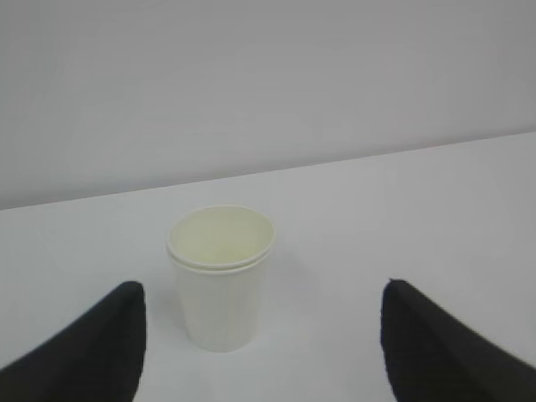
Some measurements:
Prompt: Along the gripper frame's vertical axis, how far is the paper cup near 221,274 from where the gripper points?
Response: down by 6.6 centimetres

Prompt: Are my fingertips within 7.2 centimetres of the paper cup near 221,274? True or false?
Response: false

